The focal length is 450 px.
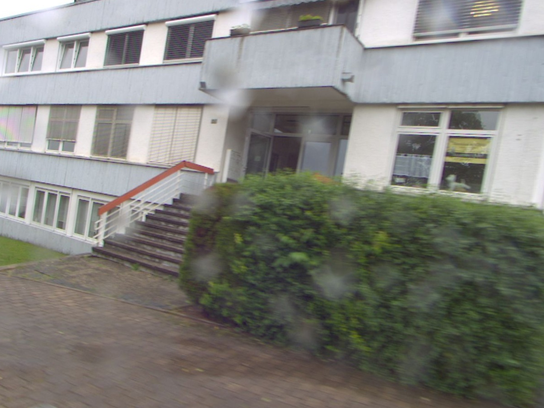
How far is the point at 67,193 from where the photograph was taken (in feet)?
57.3

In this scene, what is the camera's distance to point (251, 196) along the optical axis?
6.13 meters

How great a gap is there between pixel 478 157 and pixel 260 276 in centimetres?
664

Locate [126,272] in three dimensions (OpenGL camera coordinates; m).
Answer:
(-2.96, -1.33, -8.80)

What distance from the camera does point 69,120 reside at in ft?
58.7

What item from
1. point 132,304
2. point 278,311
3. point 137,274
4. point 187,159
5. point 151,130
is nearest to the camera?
point 278,311

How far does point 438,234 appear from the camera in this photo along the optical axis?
5174 mm

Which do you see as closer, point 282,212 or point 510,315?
point 510,315

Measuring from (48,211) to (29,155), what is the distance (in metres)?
2.59

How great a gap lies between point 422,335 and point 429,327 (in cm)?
14

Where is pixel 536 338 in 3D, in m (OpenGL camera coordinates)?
(2.75, -1.37, -4.97)

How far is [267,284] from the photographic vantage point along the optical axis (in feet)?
19.2

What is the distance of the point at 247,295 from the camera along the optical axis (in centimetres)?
599

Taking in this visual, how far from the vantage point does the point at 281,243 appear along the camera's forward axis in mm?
5854

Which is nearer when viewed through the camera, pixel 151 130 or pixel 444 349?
pixel 444 349

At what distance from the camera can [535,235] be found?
191 inches

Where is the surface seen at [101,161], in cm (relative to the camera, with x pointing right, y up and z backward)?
(-637, 153, -1634)

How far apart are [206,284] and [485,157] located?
6.98 m

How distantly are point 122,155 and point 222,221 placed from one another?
1102 centimetres

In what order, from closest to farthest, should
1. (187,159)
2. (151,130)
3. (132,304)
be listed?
(132,304)
(187,159)
(151,130)

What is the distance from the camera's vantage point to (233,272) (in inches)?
239

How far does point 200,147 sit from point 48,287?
7679 mm

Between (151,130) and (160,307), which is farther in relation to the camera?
(151,130)
